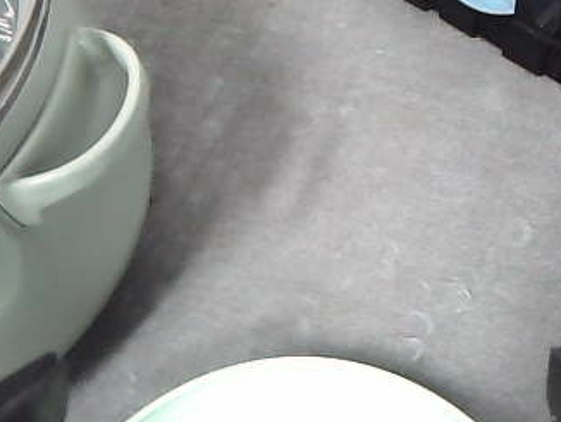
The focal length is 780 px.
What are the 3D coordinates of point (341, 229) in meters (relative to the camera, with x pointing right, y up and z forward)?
(0.029, -0.009, 0.363)

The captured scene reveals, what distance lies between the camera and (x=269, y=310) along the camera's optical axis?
13.72 inches

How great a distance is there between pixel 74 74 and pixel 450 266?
0.583 feet

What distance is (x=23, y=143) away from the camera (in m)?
0.26

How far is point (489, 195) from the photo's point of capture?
1.177ft

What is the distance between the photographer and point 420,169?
37.2 cm

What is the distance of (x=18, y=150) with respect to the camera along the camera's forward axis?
10.24 inches

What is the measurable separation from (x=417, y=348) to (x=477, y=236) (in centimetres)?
6.0

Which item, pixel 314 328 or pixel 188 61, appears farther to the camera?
pixel 188 61

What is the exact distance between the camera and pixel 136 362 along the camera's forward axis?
34.7 cm

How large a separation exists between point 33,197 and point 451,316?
178mm

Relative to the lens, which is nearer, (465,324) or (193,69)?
(465,324)

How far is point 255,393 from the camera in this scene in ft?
1.02

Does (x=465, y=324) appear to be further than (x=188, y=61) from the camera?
No

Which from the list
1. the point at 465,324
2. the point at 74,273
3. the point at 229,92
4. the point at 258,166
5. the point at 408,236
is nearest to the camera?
the point at 74,273

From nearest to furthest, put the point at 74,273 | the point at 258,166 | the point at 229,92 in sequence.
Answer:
1. the point at 74,273
2. the point at 258,166
3. the point at 229,92

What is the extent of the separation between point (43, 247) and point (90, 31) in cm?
8.0

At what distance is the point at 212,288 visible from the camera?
1.177 ft

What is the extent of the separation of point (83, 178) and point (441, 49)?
227 millimetres

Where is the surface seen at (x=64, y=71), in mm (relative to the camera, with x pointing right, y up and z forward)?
(-76, 50, 278)

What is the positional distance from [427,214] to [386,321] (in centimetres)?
5.6

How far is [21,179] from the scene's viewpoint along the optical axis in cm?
25.7

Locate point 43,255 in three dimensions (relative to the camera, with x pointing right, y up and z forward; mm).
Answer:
(-86, -16, 287)
